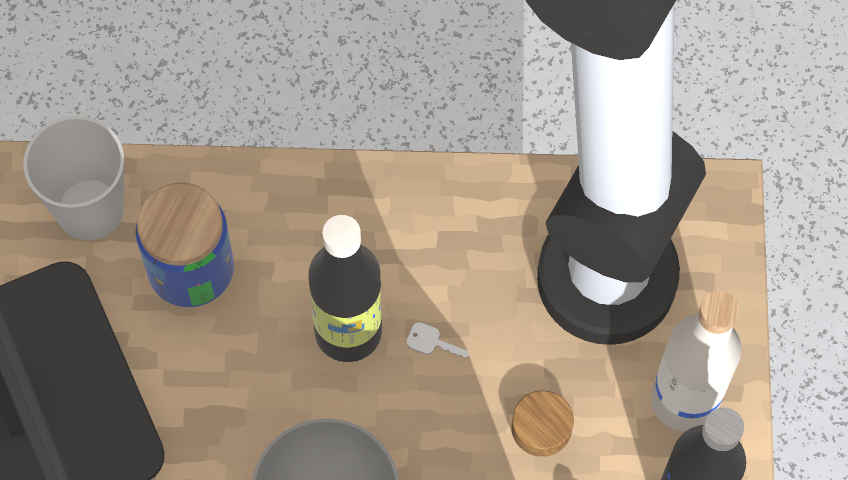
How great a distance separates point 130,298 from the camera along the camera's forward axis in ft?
6.48

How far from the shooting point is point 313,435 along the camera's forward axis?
1.90 metres

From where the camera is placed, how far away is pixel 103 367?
6.369 feet

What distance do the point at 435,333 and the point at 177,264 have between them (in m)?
0.24

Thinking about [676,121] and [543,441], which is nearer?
[543,441]

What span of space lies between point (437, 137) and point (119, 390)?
1144 mm

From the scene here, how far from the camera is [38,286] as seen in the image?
6.460 ft

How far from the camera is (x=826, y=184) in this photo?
2988mm

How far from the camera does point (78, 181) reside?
2.01 metres

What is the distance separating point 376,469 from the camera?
6.224ft

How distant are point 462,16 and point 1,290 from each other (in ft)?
4.08

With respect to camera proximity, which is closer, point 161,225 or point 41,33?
point 161,225

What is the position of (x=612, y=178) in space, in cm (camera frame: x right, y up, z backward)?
(14.5, 4.7, -170.2)

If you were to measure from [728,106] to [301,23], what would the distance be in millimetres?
599

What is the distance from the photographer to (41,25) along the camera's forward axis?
306.6cm

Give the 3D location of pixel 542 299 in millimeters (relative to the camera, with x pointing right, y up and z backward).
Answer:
(105, -53, -1969)

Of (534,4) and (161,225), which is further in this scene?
(161,225)
